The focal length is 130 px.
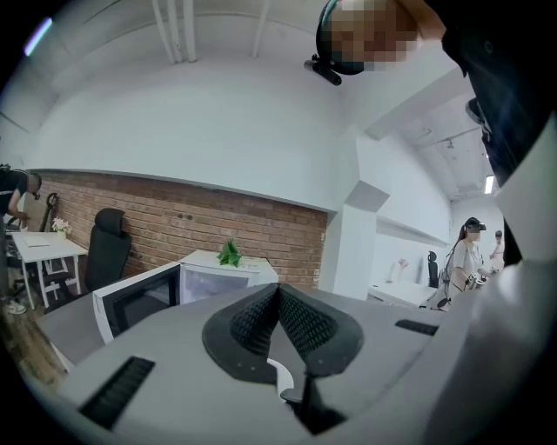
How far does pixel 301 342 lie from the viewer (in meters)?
0.071

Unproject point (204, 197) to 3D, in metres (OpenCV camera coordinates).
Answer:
(-0.508, -0.165, 0.846)

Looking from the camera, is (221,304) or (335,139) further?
(335,139)

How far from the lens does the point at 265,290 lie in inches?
3.73

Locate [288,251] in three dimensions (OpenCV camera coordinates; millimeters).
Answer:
(85, 235, 989)

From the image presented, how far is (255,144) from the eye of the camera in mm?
830

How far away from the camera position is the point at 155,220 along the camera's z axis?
0.736 metres

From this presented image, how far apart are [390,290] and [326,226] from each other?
38.06 inches

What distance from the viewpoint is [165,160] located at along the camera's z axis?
0.660m

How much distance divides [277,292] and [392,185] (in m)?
1.886

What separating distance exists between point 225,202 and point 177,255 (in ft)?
1.670

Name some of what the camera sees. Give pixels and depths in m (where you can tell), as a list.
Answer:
- black office chair [110, 249]
- headset [474, 227]
- green plant [230, 254]: 0.577 m
- microwave [149, 295]

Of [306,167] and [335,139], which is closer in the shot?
[306,167]

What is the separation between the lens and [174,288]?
0.409 metres

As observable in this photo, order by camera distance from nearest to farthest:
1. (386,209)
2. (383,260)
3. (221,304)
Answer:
(221,304) → (386,209) → (383,260)

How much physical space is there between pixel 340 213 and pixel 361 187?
24.5cm

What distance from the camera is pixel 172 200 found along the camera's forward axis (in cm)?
78.0

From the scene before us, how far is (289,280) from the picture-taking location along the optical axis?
975 millimetres
